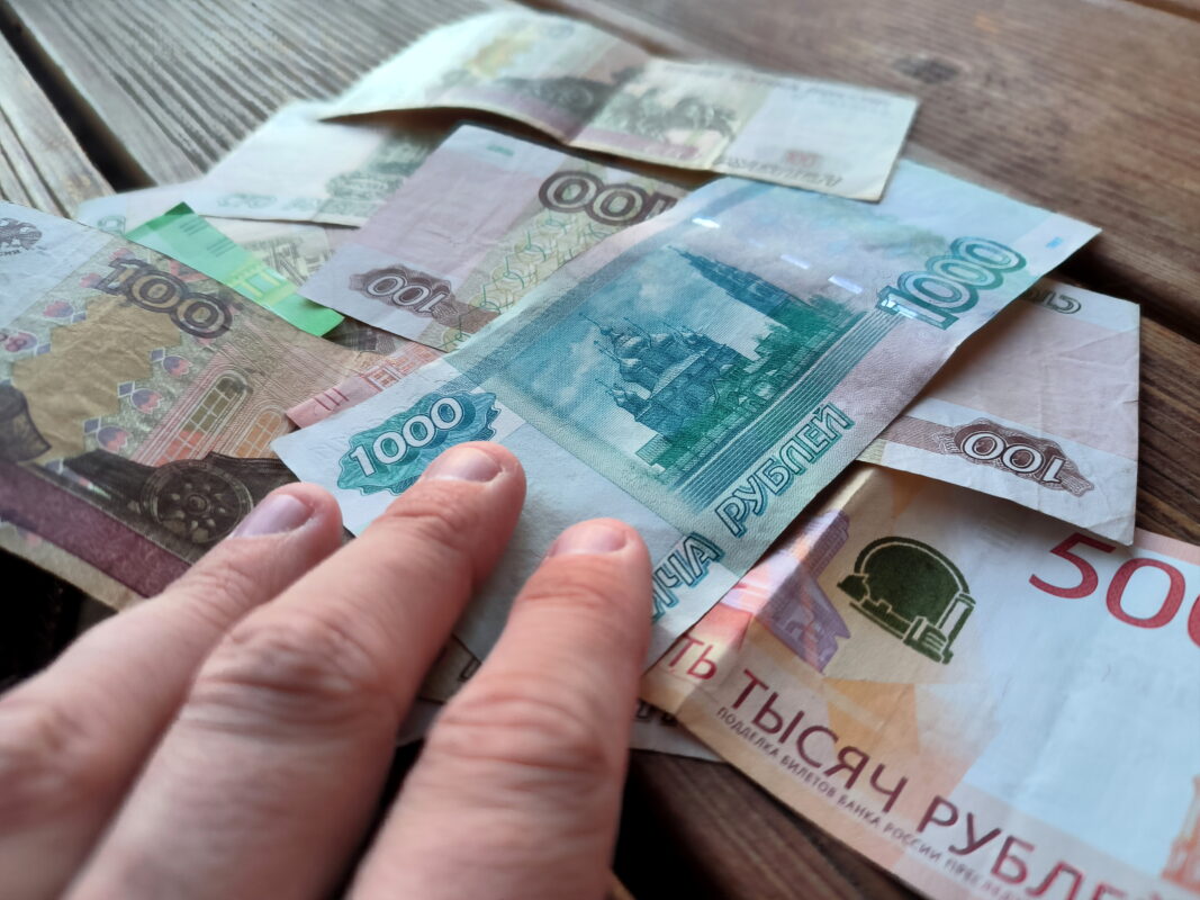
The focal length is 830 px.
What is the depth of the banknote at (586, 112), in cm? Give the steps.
Edge pixels: (389, 58), (905, 139)
Real size ≈ 14.0 cm
Apparent size = sqrt((905 - 389)^2 + (139 - 58)^2) = 522 px
Depth = focal length * real size / apparent size = 830 * 14.0 / 522 = 22.3 cm
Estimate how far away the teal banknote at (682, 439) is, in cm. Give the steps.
Edge pixels: (458, 626), (1095, 232)
Real size ≈ 14.0 cm
Apparent size = sqrt((1095 - 458)^2 + (626 - 232)^2) = 749 px
Depth = focal length * real size / apparent size = 830 * 14.0 / 749 = 15.5 cm
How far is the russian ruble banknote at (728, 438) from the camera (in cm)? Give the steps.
Edge pixels: (461, 623), (1096, 233)
Real size ≈ 14.0 cm
Apparent size = sqrt((1096 - 461)^2 + (623 - 233)^2) = 745 px
Depth = focal length * real size / apparent size = 830 * 14.0 / 745 = 15.6 cm
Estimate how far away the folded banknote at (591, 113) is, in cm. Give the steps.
Edge pixels: (392, 57), (906, 140)
Real size ≈ 14.0 cm
Apparent size = sqrt((906 - 392)^2 + (140 - 57)^2) = 521 px
Depth = focal length * real size / apparent size = 830 * 14.0 / 521 = 22.3 cm
